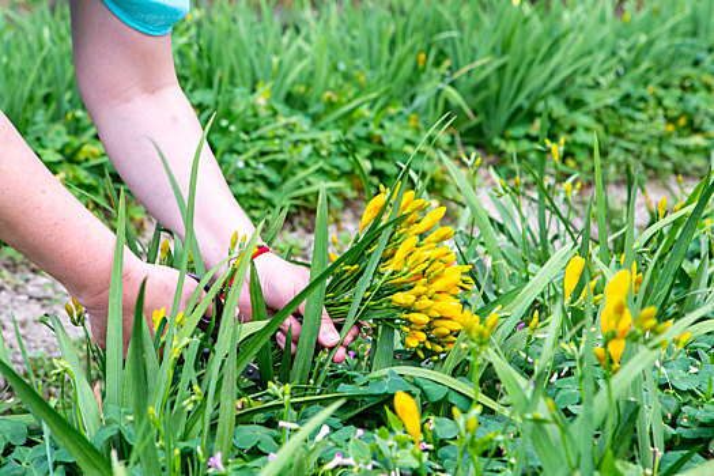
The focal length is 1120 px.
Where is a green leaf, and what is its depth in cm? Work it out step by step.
Pixel: (116, 314)
Edge pixels: (110, 404), (121, 189)
Span in pixels = sqrt((121 - 110)^2 + (404 - 189)^2) = 215 px
Physical span: about 21.1 cm
Distance = focal length * physical span / span in pixels = 1120 * 21.1 / 215 = 109.9 cm
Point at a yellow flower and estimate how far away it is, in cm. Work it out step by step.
Pixel: (408, 415)
Edge pixels: (399, 391), (418, 444)
Span in pixels = sqrt((418 - 399)^2 + (444 - 391)^2) = 56 px
Physical span: about 4.9 cm
Distance = focal length * physical span / span in pixels = 1120 * 4.9 / 56 = 98.0 cm
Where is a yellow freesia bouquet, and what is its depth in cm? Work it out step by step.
Pixel: (407, 276)
Edge pixels: (376, 196), (437, 357)
Span in pixels = sqrt((437 - 376)^2 + (357 - 196)^2) = 172 px
Physical span: about 17.9 cm
Distance = focal length * physical span / span in pixels = 1120 * 17.9 / 172 = 116.6 cm
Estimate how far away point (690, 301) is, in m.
1.350
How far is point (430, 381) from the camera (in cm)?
113.4
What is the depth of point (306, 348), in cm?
118.0
